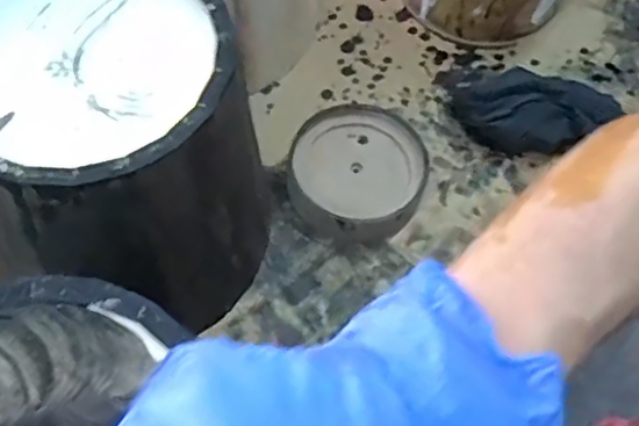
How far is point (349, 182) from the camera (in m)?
0.551
